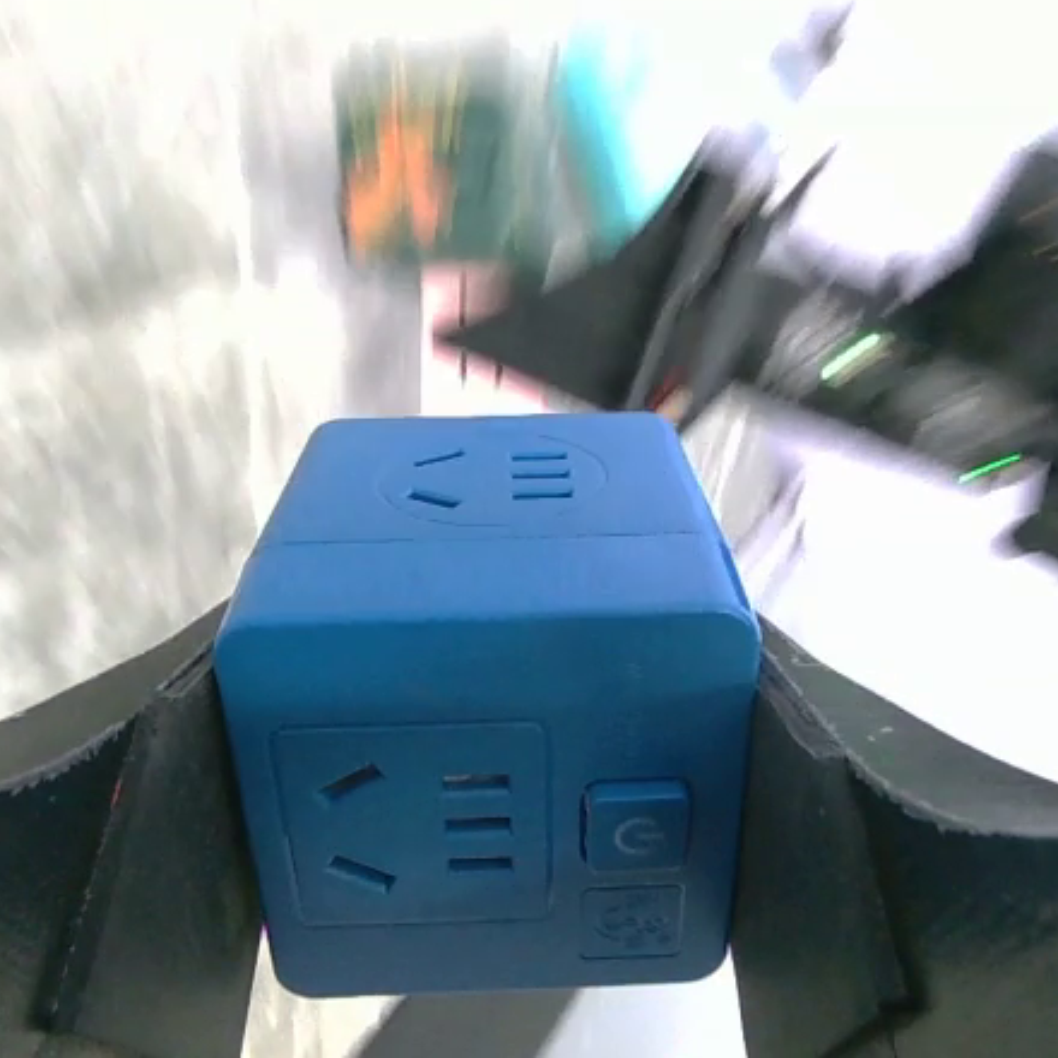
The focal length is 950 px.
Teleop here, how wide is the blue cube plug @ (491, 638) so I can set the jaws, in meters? about 0.056 meters
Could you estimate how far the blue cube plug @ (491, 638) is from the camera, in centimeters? about 9.8 centimeters
